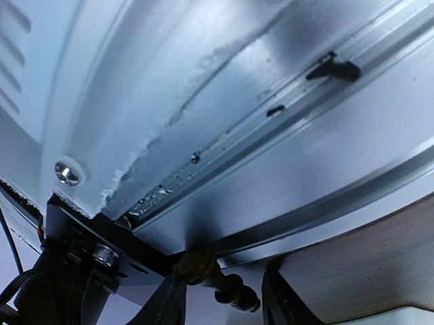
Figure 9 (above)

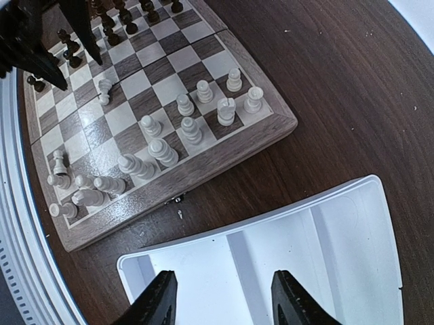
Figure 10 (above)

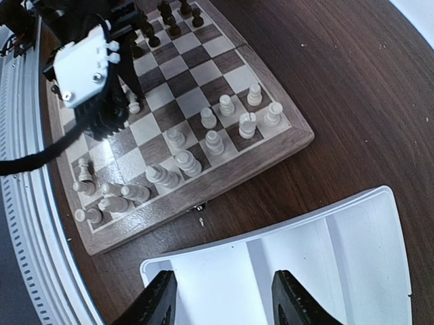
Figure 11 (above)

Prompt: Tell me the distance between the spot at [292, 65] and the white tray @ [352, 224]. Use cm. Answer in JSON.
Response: {"answer_cm": 21.4}

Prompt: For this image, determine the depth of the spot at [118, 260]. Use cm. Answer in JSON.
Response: {"answer_cm": 23.9}

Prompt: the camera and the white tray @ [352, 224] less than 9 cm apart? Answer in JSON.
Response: {"answer": false}

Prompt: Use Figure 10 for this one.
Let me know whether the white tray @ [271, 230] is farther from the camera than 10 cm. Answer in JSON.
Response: {"answer": true}

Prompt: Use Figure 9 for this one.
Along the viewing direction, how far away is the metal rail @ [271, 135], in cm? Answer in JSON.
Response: {"answer_cm": 4.3}

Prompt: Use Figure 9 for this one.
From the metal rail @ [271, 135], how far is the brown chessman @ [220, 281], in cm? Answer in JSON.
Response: {"answer_cm": 6.7}

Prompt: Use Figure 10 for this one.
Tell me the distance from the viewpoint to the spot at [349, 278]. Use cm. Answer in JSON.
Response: {"answer_cm": 20.9}

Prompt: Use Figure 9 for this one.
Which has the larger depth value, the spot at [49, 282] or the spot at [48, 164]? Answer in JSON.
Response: {"answer": "spot at [49, 282]"}

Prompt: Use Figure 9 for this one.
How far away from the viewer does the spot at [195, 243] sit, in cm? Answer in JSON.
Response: {"answer_cm": 8.3}

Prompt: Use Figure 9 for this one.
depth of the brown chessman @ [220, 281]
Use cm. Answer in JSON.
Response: {"answer_cm": 8.3}

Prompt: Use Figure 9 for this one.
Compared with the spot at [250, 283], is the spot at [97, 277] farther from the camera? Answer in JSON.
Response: {"answer": true}

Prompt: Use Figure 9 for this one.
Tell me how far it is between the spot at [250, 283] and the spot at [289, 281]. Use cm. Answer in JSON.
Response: {"answer_cm": 2.0}

